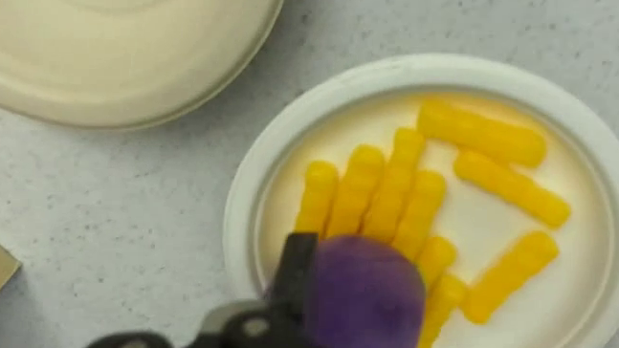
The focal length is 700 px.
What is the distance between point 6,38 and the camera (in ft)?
0.879

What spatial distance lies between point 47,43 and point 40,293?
0.134 m

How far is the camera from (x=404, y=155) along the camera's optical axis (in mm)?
279

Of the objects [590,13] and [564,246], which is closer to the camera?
[590,13]

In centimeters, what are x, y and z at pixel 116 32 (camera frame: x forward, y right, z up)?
(27.8, -7.4, 5.5)

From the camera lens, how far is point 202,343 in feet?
0.401

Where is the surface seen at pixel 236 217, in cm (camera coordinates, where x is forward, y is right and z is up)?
(29.5, -3.0, -1.8)

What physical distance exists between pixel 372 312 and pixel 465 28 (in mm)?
113

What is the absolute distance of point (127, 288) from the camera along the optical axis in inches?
13.43

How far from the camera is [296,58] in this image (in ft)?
0.916

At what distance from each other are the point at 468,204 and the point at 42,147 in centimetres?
18.4

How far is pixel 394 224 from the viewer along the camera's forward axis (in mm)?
290

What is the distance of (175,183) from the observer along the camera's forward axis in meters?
0.312

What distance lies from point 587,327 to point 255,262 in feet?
0.485

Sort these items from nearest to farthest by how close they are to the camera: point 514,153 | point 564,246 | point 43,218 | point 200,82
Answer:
point 200,82, point 514,153, point 564,246, point 43,218

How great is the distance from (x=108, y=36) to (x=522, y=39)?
159 mm

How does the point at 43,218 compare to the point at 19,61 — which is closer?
the point at 19,61

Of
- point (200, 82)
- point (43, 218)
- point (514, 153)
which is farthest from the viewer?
point (43, 218)

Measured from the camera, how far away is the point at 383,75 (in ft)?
0.849

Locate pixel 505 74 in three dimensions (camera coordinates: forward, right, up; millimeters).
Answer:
(252, 72, 37)

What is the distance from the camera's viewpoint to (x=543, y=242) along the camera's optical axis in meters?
0.288

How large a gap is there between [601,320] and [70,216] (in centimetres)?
24.0

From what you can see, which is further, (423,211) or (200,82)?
(423,211)
